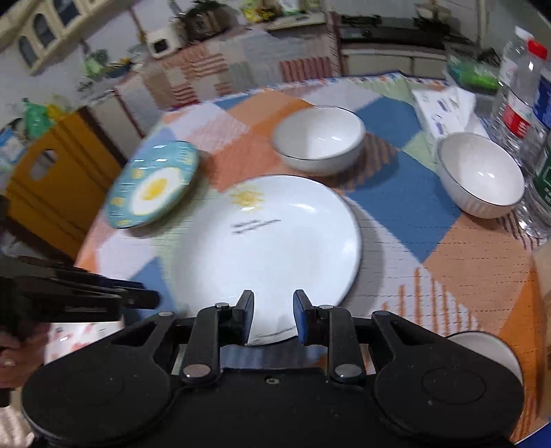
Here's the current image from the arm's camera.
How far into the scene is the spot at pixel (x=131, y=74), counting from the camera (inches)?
About 49.3 inches from the camera.
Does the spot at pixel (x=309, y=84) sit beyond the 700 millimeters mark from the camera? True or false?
False.
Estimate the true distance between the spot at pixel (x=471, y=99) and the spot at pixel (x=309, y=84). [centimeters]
approx 35.9 centimeters
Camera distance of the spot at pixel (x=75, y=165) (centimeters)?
53.9 centimeters from the camera.
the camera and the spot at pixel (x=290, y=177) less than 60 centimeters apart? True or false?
True.
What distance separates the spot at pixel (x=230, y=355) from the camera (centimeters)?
Its depth is about 24.0 centimeters.
